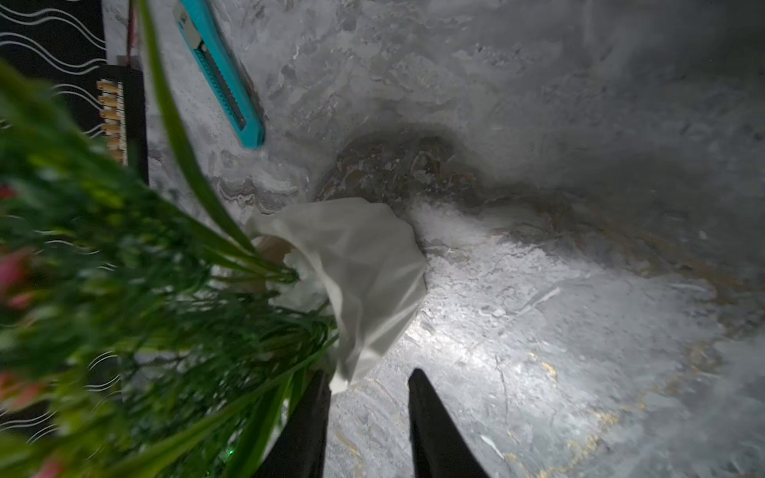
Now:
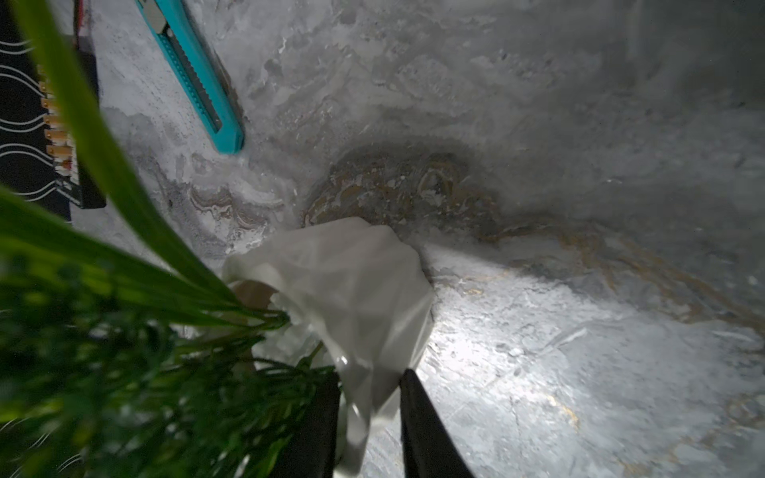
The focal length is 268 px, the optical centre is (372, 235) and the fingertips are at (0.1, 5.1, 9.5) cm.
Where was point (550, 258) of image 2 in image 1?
[525, 225]
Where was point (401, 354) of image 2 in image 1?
[387, 300]
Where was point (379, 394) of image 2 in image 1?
[365, 326]
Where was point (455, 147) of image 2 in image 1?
[441, 131]
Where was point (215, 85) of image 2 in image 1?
[240, 89]
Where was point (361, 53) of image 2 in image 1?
[361, 54]
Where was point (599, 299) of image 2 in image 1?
[570, 260]
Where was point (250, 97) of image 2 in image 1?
[269, 98]
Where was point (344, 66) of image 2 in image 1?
[347, 66]
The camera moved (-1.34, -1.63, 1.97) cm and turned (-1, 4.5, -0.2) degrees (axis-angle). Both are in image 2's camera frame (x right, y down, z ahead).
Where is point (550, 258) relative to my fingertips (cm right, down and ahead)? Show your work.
Match in image 1: (525, 225)
Lens distortion: small
With the camera's turn undone = (525, 225) rotated by (1, -4.5, 0.2) degrees = (498, 221)
Disparity in x = 498 - 550 = -52 px
Pixels from centre = 498 - 372 = 126 px
Depth = (focal length * move right - pixels from centre * move ahead) / disparity = (268 * (-1.34) - 126 * 1.97) / (-52) = (-359.12 - 248.22) / (-52) = -607.34 / (-52) = 11.7 cm
Right of the camera = (x - centre x) * depth / focal length = (550 - 372) * 11.7 / 268 = 7.8 cm
Down from the camera = (y - centre y) * depth / focal length = (258 - 235) * 11.7 / 268 = 1.0 cm
Offset = (right, down, depth) - fingertips = (7.8, 1.0, 11.7) - (0.1, 5.1, 9.5) = (7.7, -4.1, 2.2) cm
Is that point where the fingertips would close? no
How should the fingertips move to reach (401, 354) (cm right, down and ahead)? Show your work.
Match in image 1: (387, 300)
Lens distortion: small
With the camera's turn undone = (387, 300) rotated by (1, -4.5, 0.2) degrees = (366, 295)
Disparity in y = 295 - 354 = -59 px
Pixels from centre = 295 - 235 = 60 px
Depth = (focal length * move down - pixels from centre * move ahead) / disparity = (268 * (-1.63) - 60 * 1.97) / (-59) = (-436.84 - 118.2) / (-59) = -555.04 / (-59) = 9.4 cm
Right of the camera: about 1.0 cm
Down from the camera: about 3.9 cm
Offset = (right, down, depth) - fingertips = (1.0, 3.9, 9.4) - (0.1, 5.1, 9.5) = (0.9, -1.2, -0.1) cm
Is that point where the fingertips would close? maybe
